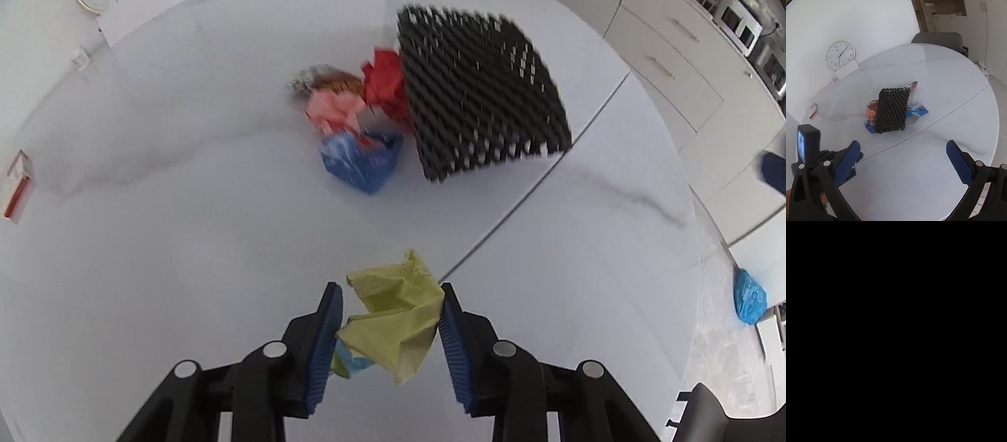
Operator: I want to know how far the grey chair at (937, 38) is from the camera. No need to be exact.
Robot: about 661 mm
Operator: Is the camera closer to pixel (920, 35) than to pixel (950, 28)? (Y/N)
Robot: Y
Operator: Which is nearer in depth, pixel (917, 150) or pixel (834, 53)?
Robot: pixel (917, 150)
